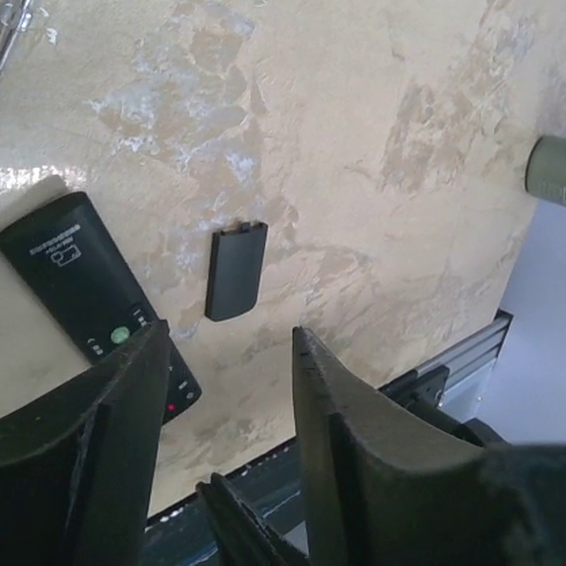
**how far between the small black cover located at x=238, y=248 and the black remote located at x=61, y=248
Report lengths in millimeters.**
112 mm

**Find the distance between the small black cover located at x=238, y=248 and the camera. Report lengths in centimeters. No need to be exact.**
30 cm

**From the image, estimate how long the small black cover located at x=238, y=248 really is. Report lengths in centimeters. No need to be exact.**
6 cm

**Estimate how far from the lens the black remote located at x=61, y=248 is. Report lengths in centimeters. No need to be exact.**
21 cm

